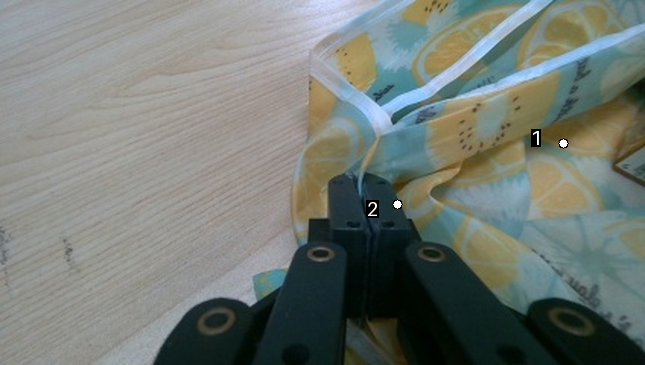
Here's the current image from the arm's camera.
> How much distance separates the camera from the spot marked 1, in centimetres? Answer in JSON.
{"answer_cm": 12.1}
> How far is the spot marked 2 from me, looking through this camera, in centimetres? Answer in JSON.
{"answer_cm": 8.7}
